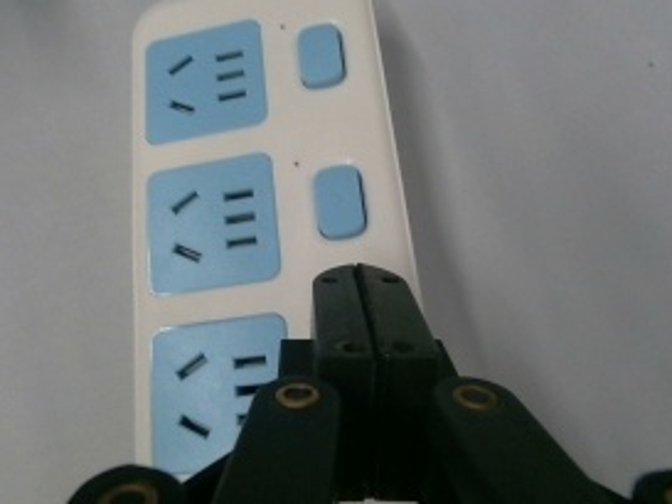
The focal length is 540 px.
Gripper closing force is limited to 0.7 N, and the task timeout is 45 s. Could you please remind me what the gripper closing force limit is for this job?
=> It is 0.7 N.
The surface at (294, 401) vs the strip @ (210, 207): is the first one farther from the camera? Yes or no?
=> no
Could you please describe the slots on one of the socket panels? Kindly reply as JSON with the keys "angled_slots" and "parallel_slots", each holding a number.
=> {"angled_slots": 2, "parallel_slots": 3}
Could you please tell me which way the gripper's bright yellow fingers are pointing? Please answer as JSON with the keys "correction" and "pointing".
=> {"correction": "The gripper's fingers are black, not bright yellow.", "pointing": "towards the top of the photo"}
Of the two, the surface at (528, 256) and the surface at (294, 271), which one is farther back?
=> the surface at (528, 256)
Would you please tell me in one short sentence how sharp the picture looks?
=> The picture looks slightly soft and grainy, though the main shapes are still clear.
